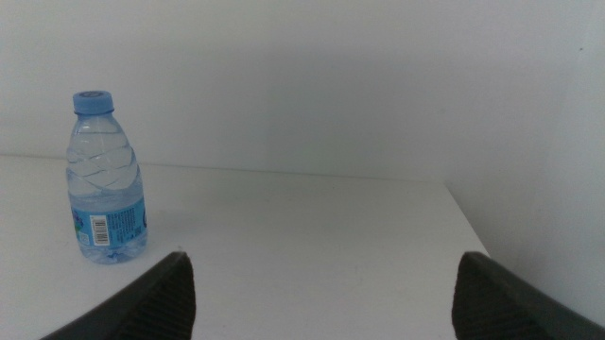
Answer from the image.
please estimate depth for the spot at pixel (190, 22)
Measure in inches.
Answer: 22.3
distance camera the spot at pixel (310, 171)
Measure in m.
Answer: 0.656
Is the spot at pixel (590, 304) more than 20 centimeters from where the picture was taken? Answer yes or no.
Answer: Yes
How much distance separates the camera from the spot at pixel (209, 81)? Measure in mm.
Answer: 600
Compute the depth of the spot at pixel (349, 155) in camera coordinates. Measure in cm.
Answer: 64.2
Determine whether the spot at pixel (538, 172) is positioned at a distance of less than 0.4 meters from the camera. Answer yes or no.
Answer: No
